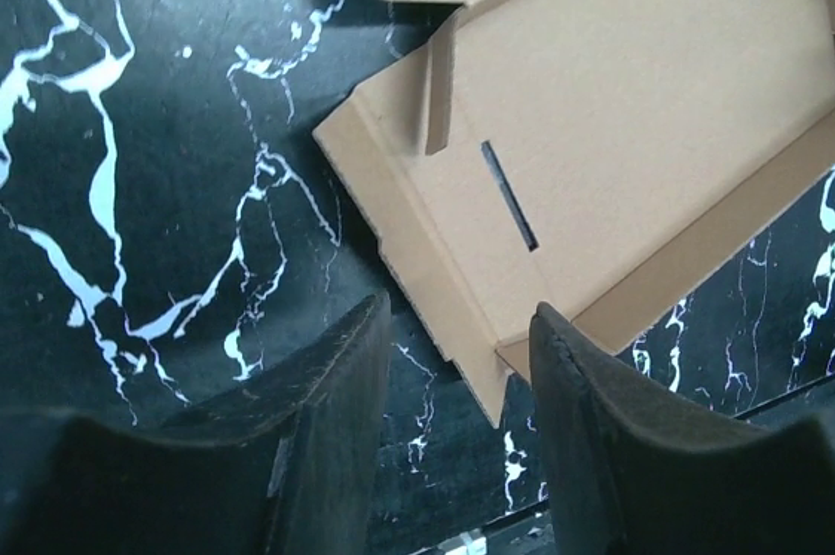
Compared with the thin brown corrugated-cardboard paper box at <669, 49>, the jaws are further to the left in the image.
As viewed by the camera, the gripper fingers sit, relative to the narrow slit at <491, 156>, on the left.
Vertical direction of the thin brown corrugated-cardboard paper box at <669, 49> from the narrow slit in the frame: up
